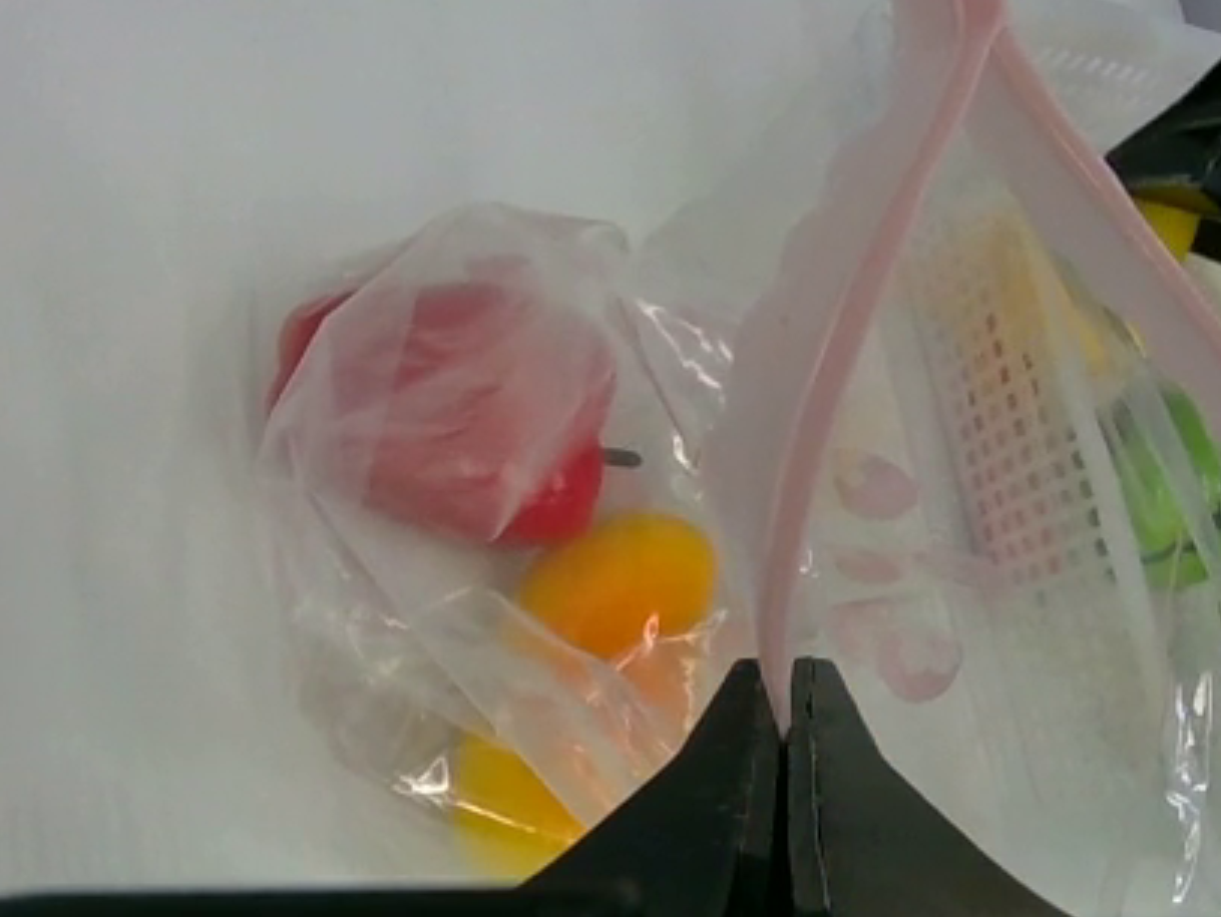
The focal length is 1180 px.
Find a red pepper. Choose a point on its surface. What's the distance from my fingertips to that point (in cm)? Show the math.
Where the fingertips would meet: pixel (783, 692), depth ~ 14.9 cm
Red pepper: pixel (455, 401), depth ~ 34.0 cm
Ahead = object depth - fingertip depth = 34.0 - 14.9 = 19.1 cm
Right of the fingertips ~ -9.4 cm
Down from the fingertips ~ -5.9 cm
Distance = sqrt(ahead**2 + right**2 + down**2) = sqrt(19.1**2 + (-9.4)**2 + (-5.9)**2) = 22.1 cm
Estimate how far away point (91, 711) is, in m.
0.300
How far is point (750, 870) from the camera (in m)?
0.084
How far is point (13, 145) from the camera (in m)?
0.322
